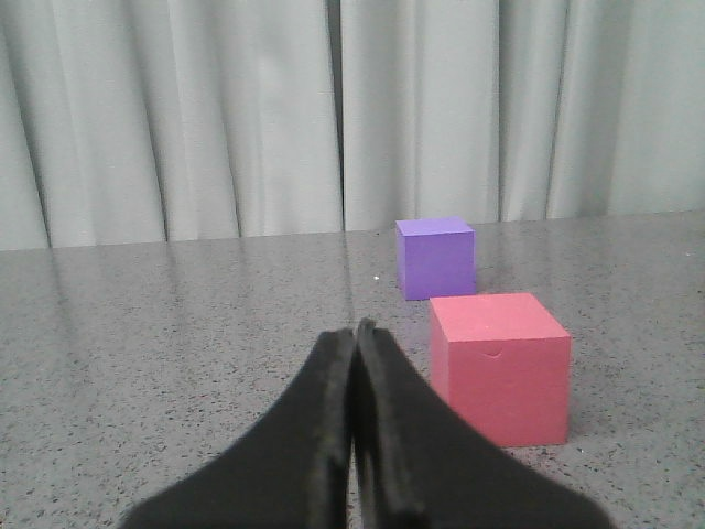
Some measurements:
Is the purple cube positioned less than 10 cm from the arm's fingertips?
no
